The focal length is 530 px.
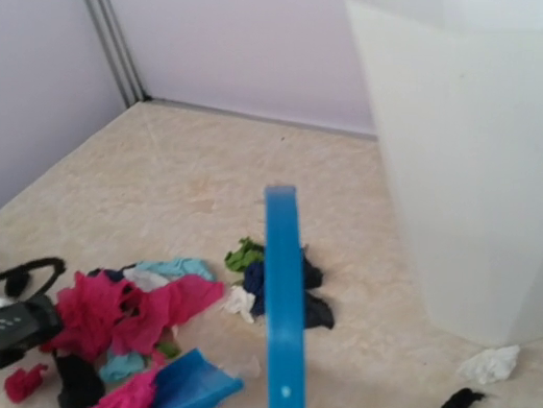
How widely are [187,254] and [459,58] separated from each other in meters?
0.417

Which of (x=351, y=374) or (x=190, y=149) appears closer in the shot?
(x=351, y=374)

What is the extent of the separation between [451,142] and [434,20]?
165mm

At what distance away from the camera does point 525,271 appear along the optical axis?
0.340 metres

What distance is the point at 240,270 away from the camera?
0.549m

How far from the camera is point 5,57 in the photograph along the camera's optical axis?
2.575 feet

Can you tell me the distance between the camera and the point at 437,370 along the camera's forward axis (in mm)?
417

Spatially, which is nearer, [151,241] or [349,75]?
[151,241]

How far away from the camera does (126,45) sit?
0.939 m

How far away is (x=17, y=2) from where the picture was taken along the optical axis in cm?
77.7

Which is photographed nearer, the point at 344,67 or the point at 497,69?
the point at 497,69

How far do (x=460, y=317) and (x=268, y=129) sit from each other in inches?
17.29

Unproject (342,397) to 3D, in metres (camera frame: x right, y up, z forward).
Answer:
(0.058, -0.158, 0.419)

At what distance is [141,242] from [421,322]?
13.64 inches

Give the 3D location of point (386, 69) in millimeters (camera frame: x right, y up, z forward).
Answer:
(67, 79, 303)

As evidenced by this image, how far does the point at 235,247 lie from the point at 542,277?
13.28 inches

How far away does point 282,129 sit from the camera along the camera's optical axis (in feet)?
2.508

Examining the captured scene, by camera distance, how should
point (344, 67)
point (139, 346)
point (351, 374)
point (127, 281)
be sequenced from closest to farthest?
point (351, 374) < point (139, 346) < point (127, 281) < point (344, 67)

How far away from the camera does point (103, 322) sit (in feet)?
1.625

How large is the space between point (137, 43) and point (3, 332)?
73.5cm

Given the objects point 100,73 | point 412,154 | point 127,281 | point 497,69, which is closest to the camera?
point 497,69

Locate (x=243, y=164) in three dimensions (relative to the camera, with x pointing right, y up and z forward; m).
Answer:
(-0.038, 0.053, 0.716)

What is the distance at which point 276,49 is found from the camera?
28.99 inches
